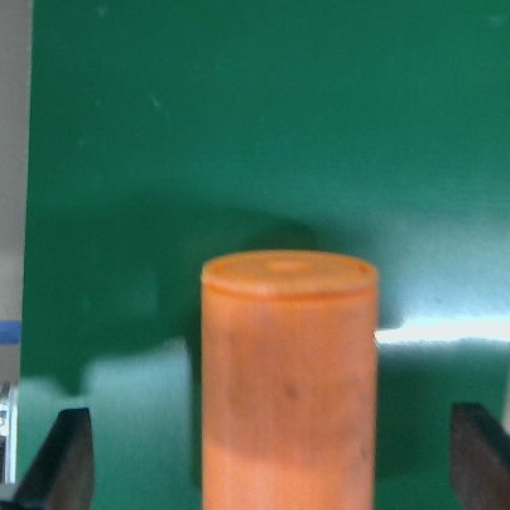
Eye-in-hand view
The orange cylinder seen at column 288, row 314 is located 3.9 centimetres from the end effector's fingertips.
